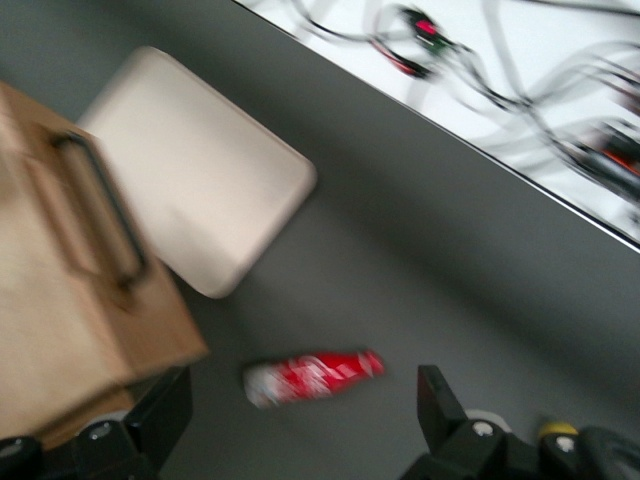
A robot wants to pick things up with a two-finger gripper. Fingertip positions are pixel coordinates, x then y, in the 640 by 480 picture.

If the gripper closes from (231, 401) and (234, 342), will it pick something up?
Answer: No

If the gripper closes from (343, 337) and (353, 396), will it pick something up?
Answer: No

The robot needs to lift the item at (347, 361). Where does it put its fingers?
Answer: [[304, 348], [317, 398]]

